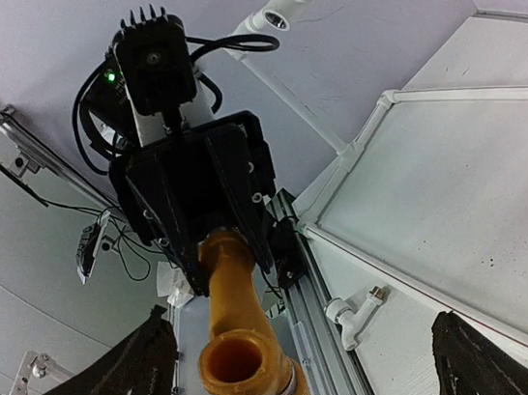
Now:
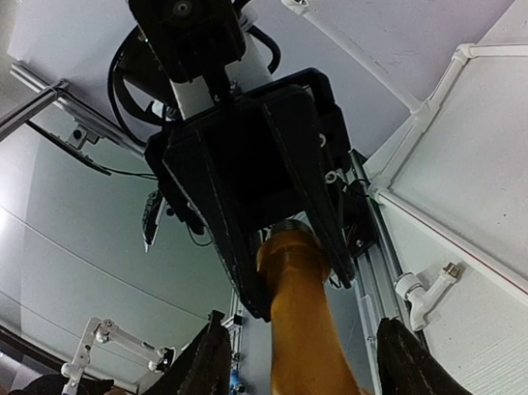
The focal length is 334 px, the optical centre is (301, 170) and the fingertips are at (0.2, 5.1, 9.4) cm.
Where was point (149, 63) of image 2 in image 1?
[112, 97]
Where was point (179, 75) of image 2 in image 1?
[145, 109]
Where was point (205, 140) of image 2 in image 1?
[161, 162]
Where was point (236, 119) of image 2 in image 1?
[184, 148]
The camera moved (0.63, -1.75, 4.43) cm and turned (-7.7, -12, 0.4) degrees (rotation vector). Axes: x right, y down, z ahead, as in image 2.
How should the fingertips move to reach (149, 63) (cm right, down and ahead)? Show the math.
Same point in image 1: (112, 97)
Lens distortion: too large to triangulate
Estimated depth ≈ 19.7 cm
Right of the camera ≈ -10.0 cm
Down from the camera ≈ -7.1 cm
Offset = (right, down, depth) − fingertips = (-10.0, -7.1, 19.7) − (0.2, 5.1, 9.4) = (-10.2, -12.2, 10.3) cm
Would the fingertips close on that exact spot? no
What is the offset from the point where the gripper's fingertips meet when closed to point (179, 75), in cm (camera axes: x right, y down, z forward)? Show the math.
Same point in image 1: (145, 109)
Lens distortion: too large to triangulate
Estimated depth ≈ 13.3 cm
Right of the camera ≈ -5.2 cm
Down from the camera ≈ -4.1 cm
Offset = (right, down, depth) − fingertips = (-5.2, -4.1, 13.3) − (0.2, 5.1, 9.4) = (-5.4, -9.2, 3.9) cm
Would the fingertips close on that exact spot? no
